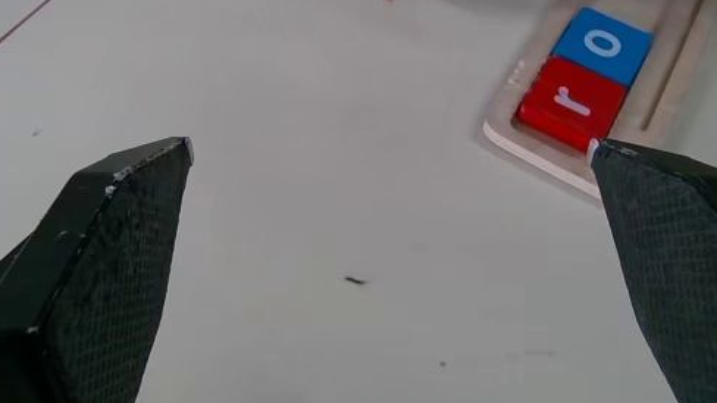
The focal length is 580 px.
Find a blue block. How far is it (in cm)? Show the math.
Position in the image: (598, 43)
Edge pixels: (567, 29), (643, 62)
Span in the image = sqrt((643 - 567)^2 + (62 - 29)^2) = 83 px
True span: about 3.2 cm
Depth = focal length * true span / span in the image = 580 * 3.2 / 83 = 22.4 cm
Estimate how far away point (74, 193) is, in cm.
7.2
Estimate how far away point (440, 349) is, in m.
0.171
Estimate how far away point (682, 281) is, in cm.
7.6
